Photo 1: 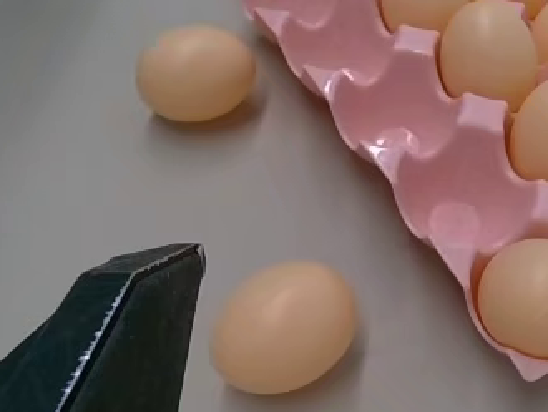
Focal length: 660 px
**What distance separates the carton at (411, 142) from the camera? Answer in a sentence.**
From the viewpoint of this photo, the carton at (411, 142) is 9.8 inches away.

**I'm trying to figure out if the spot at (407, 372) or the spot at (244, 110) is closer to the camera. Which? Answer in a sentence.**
Checking the spot at (407, 372) against the spot at (244, 110), the one with less depth is the spot at (407, 372).

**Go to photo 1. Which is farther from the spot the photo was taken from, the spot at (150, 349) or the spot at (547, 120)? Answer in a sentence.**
Seen from the camera, of the spot at (150, 349) and the spot at (547, 120) the further one is the spot at (547, 120).

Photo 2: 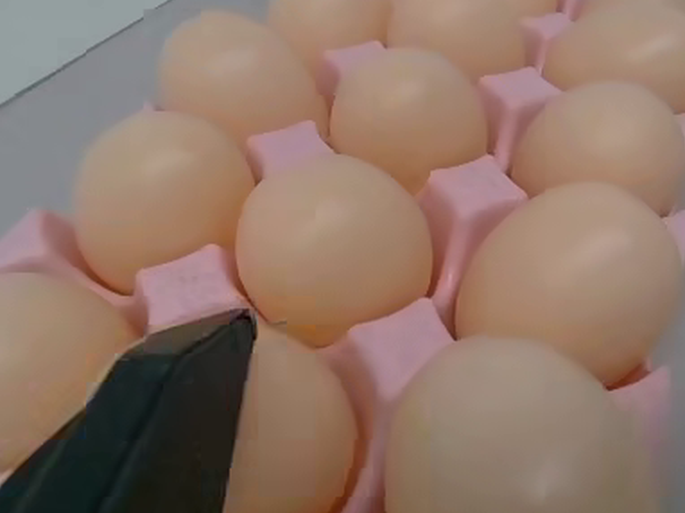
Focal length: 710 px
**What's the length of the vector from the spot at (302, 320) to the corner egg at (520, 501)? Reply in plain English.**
Straight-line distance, the spot at (302, 320) to the corner egg at (520, 501): 2.2 inches.

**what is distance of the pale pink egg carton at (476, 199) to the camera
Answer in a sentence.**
From the viewpoint of this photo, the pale pink egg carton at (476, 199) is 5.7 inches away.

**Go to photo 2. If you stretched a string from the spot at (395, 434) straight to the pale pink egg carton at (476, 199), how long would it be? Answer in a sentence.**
Measured point to point, the spot at (395, 434) and the pale pink egg carton at (476, 199) are 2.5 inches apart.

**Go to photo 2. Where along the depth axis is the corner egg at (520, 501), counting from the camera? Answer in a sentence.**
The range from the camera to the corner egg at (520, 501) is 3.1 inches.

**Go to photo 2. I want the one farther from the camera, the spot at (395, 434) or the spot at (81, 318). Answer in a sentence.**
Of the spot at (395, 434) and the spot at (81, 318), the more distant from the viewpoint is the spot at (81, 318).

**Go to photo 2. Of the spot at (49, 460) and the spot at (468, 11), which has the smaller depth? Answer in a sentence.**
Between the spot at (49, 460) and the spot at (468, 11), the one that comes first in depth is the spot at (49, 460).

